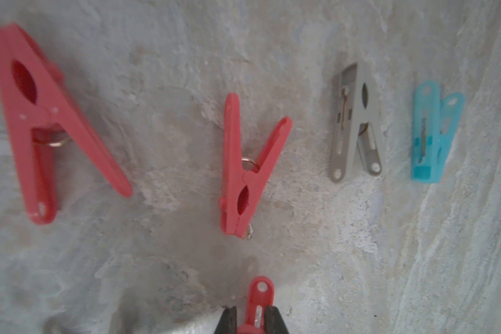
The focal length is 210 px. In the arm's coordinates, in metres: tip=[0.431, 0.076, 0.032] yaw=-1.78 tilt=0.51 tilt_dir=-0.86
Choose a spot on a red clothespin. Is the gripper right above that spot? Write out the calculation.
Red clothespin: pixel (261, 290)
Where the gripper would land: (249, 313)
Error right in the image ≈ 0.009 m
Error up in the image ≈ 0.004 m
Image right, in the arm's axes = (cos(yaw), sin(yaw)) = (cos(-1.78), sin(-1.78)) = (-0.208, -0.978)
Image up, in the arm's axes = (-sin(yaw), cos(yaw)) = (0.978, -0.208)
Move = error right × image right + error up × image up = 0.009 × (-0.208, -0.978) + 0.004 × (0.978, -0.208) = (0.002, -0.010) m
Goal = tip + move = (0.431, 0.076) + (0.002, -0.010) = (0.433, 0.066) m
Distance to move = √(0.002² + (-0.010)²) = 0.010 m
Lined up (within 0.02 m)? 0.010 < 0.02, so yes
